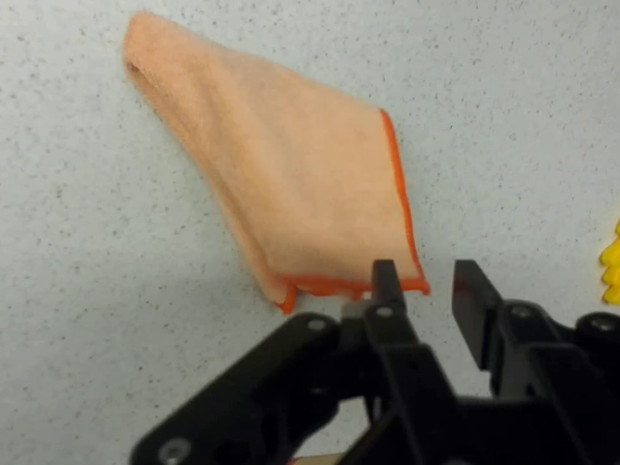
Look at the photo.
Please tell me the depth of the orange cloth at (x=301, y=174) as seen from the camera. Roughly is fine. 0.25 m
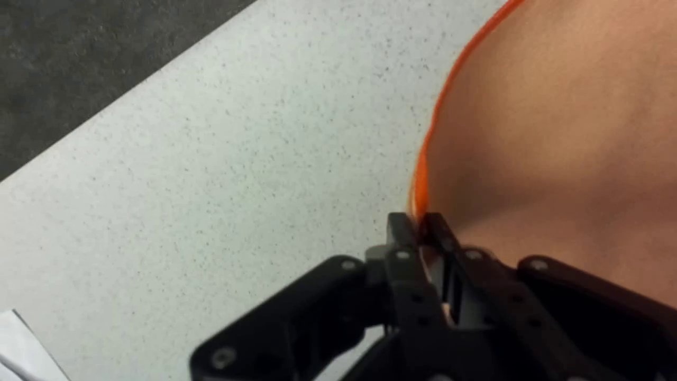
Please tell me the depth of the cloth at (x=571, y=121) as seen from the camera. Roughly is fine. 0.21 m
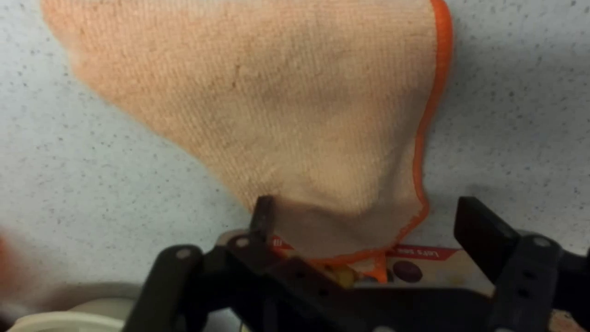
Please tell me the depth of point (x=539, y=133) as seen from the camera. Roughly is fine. 0.16 m
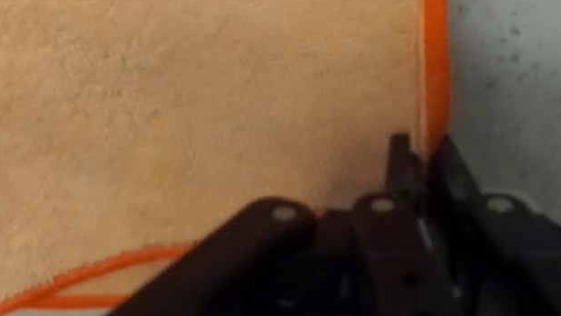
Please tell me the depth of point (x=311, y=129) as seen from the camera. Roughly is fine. 0.19 m
